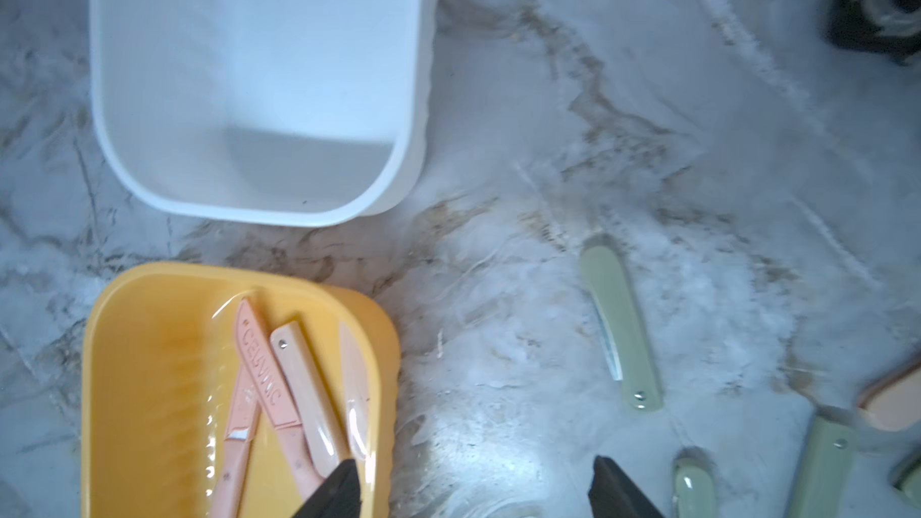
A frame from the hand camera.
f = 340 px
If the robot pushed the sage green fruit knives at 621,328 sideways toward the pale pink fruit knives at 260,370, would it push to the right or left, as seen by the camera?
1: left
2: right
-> 1: left
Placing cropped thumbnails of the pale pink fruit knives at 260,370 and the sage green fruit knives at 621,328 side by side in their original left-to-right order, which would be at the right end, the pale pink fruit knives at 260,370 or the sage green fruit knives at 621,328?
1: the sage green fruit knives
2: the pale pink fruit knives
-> 1: the sage green fruit knives
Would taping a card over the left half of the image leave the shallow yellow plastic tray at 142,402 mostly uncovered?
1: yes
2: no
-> 2: no
